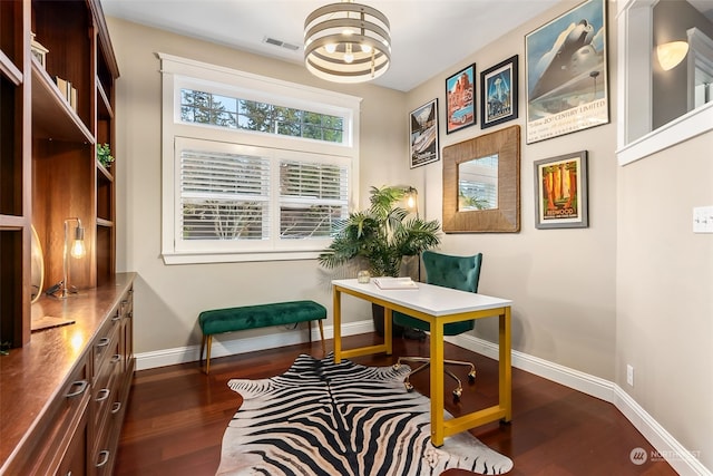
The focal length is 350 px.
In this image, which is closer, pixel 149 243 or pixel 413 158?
pixel 149 243

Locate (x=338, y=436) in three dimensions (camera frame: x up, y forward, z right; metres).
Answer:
(-1.15, 2.03, -0.11)

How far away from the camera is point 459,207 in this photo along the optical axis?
3.77 meters

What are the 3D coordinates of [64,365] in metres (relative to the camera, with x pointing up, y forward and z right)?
(-0.34, 0.93, -0.78)

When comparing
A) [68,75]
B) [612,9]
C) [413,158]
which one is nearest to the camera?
[68,75]

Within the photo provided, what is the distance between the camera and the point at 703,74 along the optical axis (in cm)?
229

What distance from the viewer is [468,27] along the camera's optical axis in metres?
3.16

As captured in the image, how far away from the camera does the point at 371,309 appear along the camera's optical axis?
4227mm

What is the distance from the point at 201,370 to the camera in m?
3.05

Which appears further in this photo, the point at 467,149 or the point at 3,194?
the point at 467,149

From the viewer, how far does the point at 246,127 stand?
3.60 m

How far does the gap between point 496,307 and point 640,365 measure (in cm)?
96

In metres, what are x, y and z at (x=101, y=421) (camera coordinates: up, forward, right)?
(-0.74, 1.41, -1.03)

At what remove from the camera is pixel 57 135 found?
194 centimetres

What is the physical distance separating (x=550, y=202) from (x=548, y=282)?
0.66m

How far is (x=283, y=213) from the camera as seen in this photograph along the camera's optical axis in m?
3.77

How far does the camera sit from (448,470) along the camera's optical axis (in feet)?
5.75

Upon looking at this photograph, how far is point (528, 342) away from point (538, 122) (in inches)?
74.8

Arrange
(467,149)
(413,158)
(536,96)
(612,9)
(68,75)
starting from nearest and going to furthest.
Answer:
(68,75)
(612,9)
(536,96)
(467,149)
(413,158)

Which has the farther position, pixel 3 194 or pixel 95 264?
pixel 95 264

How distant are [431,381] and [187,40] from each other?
3.60 metres

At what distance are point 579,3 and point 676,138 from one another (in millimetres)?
1524

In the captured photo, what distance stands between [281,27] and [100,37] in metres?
1.43
